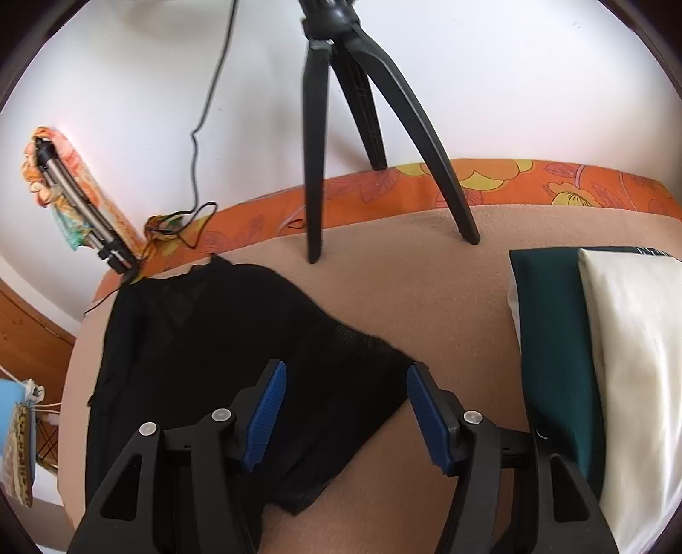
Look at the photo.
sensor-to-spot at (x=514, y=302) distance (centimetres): 14
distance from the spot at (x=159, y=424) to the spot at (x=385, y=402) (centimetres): 19
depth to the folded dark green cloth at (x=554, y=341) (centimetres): 7
